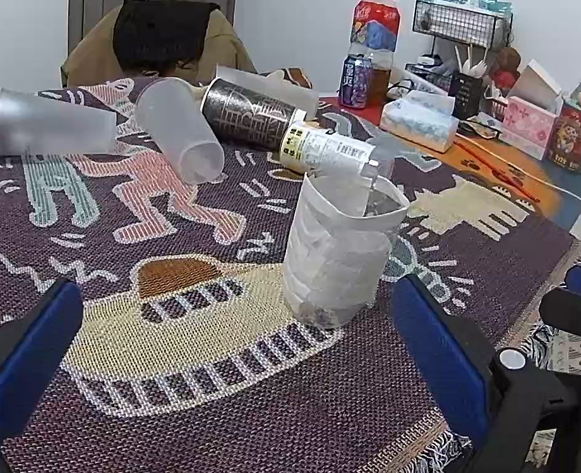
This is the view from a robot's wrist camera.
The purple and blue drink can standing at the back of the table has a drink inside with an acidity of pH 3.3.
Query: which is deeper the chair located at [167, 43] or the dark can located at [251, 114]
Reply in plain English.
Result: the chair
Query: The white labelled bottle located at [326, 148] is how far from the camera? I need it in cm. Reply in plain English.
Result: It's 44.1 cm away.
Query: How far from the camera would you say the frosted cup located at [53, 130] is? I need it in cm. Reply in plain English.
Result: Around 38.8 cm.
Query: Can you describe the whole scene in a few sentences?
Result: A table is covered with a dark woven cloth patterned with cartoon-like figures, and several cups and containers lie on it around an upright whitish container. Behind them are drinks, boxes and other clutter, with a brown jacket or cover draped at the back. Dark blue gripper fingers reach in from the left and right edges.
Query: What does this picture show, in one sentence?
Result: It shows a robot gripper's view of a cluttered table with cups and containers on a patterned cloth.
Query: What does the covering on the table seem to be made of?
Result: It seems to be made of woven fabric.
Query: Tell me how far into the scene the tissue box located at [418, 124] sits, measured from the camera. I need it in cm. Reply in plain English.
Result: 67.2 cm or so.
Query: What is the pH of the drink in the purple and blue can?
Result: The drink has a pH of 3.3.
